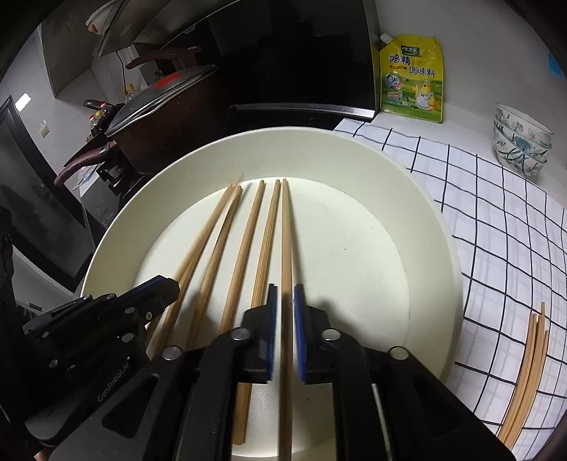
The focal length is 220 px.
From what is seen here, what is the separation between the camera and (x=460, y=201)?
0.189m

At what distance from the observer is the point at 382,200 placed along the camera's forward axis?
0.516 ft

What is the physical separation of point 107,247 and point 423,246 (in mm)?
273

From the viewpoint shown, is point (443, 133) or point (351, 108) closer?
point (443, 133)

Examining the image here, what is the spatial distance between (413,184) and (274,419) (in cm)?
17.3

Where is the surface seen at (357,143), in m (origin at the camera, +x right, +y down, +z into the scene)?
(0.057, -0.069, 0.155)

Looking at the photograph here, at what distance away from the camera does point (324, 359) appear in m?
0.065

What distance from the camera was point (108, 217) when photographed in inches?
14.75

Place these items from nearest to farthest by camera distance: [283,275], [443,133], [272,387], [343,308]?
1. [272,387]
2. [343,308]
3. [283,275]
4. [443,133]

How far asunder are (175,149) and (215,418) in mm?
279

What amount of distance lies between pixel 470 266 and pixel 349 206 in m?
0.134

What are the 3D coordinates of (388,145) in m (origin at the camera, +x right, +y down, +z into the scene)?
(0.145, -0.120, 0.263)

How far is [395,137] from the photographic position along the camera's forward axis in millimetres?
268

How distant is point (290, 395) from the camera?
10.8 centimetres

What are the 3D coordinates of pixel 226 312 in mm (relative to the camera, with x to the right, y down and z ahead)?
(-42, 60, 151)

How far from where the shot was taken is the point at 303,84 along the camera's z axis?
1.237 ft

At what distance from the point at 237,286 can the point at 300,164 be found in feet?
0.428

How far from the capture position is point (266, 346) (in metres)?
0.069

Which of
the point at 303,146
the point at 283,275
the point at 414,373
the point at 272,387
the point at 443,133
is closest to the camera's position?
the point at 414,373

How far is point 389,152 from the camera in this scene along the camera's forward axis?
25.7 centimetres

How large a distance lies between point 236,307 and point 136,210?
6.13 inches

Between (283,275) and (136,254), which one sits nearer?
(283,275)

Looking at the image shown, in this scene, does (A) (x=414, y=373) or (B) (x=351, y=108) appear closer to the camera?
(A) (x=414, y=373)
